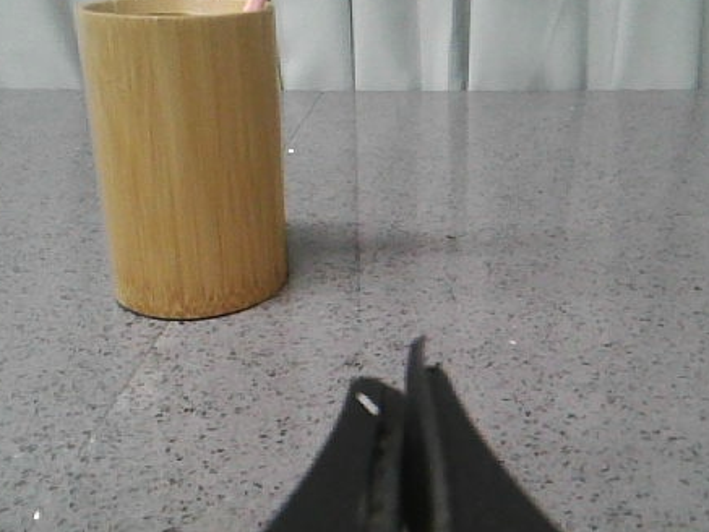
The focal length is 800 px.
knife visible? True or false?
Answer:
false
At which pixel can you see the cylinder, and how far away, in cm? If it isn't there, say "none".
Answer:
(x=187, y=154), 32.4 centimeters
